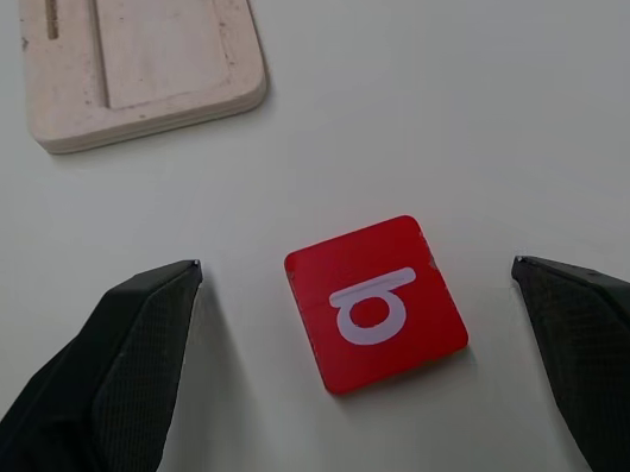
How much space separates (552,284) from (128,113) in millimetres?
104

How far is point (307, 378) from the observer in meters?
0.102

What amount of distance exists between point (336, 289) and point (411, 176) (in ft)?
0.122

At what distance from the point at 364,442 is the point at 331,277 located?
35 millimetres

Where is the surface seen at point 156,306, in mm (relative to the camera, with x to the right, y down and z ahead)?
(-26, 11, 76)

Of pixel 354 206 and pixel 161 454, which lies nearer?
pixel 161 454

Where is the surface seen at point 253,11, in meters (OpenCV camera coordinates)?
(-0.018, -0.066, 0.136)

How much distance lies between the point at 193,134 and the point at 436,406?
89 mm

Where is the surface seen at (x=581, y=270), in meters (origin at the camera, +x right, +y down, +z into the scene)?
(0.049, 0.006, 0.087)

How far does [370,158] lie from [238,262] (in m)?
0.042

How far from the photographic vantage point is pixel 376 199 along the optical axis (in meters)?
0.116

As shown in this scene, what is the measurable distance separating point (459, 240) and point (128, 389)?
7.9cm

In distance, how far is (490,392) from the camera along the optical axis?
0.325 feet

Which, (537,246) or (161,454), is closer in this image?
(161,454)

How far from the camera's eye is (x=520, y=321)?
0.105 m

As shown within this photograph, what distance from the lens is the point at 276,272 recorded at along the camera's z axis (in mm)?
110

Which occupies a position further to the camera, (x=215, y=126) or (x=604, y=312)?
(x=215, y=126)

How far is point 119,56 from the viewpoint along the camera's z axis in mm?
126

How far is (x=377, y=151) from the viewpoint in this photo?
119mm

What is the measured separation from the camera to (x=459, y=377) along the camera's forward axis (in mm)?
101

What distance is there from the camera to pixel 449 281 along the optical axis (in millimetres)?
108
